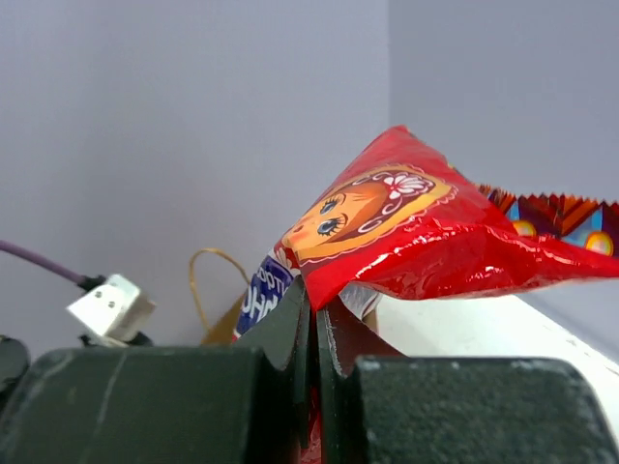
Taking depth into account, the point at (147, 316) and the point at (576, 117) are 55 centimetres apart.
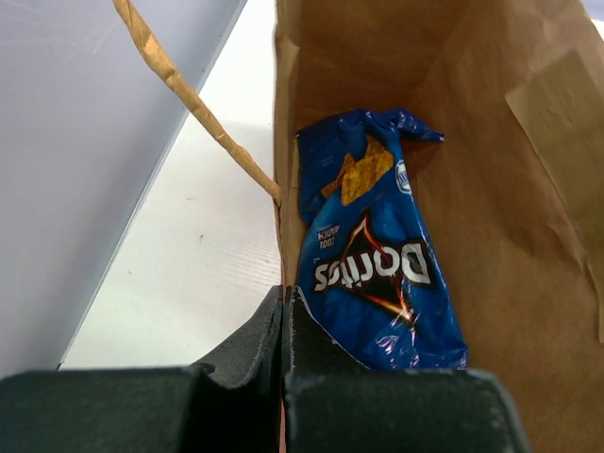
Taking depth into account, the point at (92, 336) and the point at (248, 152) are 25 centimetres apart.
